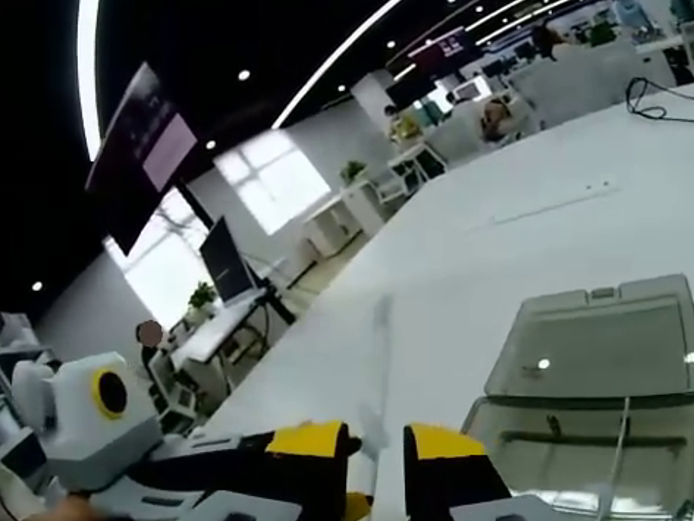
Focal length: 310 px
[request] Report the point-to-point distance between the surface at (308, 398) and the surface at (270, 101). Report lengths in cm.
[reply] 534.2 centimetres
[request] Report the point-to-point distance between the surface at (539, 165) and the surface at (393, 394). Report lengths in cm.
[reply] 61.2 centimetres
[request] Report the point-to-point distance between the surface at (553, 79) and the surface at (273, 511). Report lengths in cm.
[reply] 206.9 centimetres
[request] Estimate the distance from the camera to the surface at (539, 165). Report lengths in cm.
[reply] 59.9 centimetres
